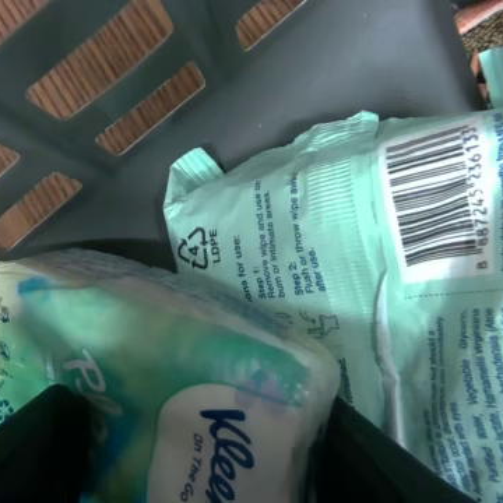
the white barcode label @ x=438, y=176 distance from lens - 72 mm
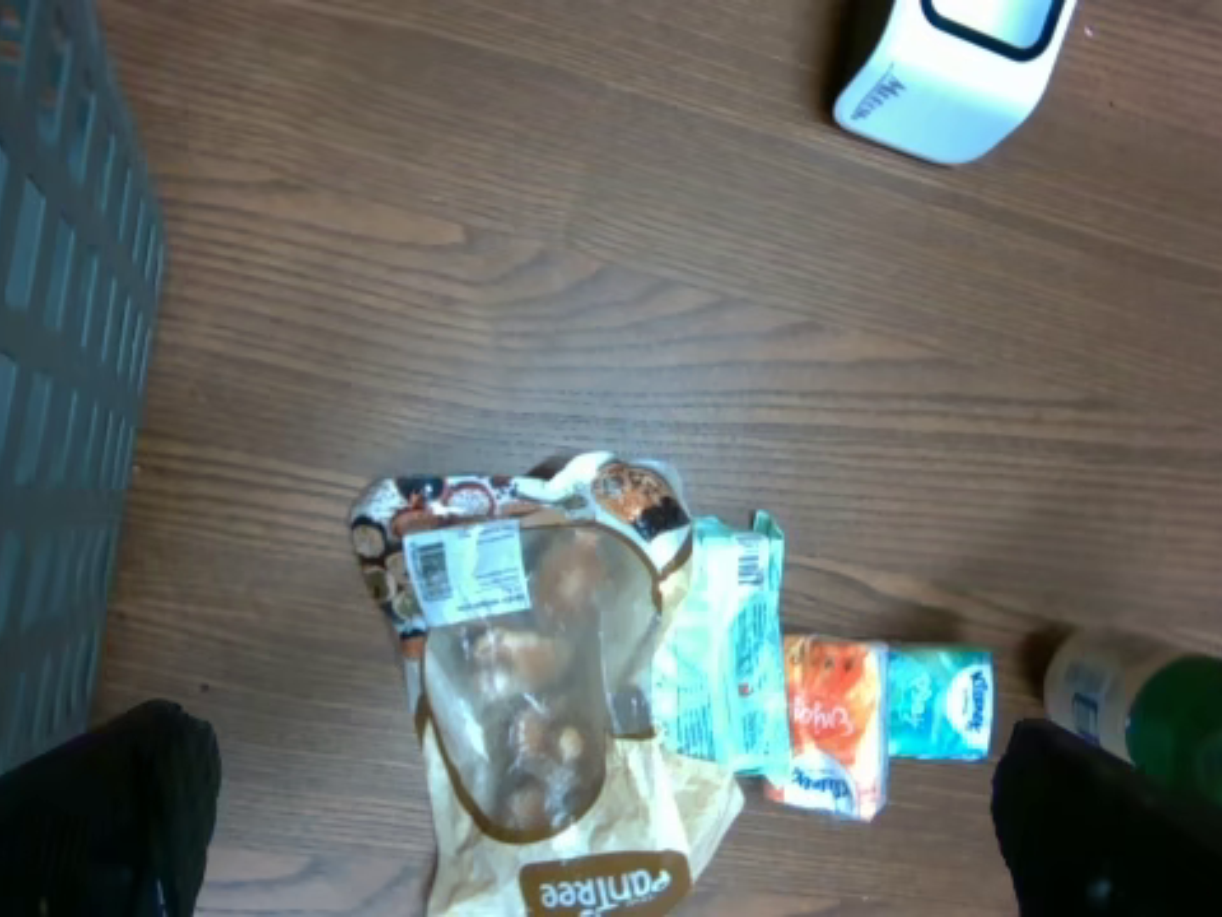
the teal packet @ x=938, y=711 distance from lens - 400 mm
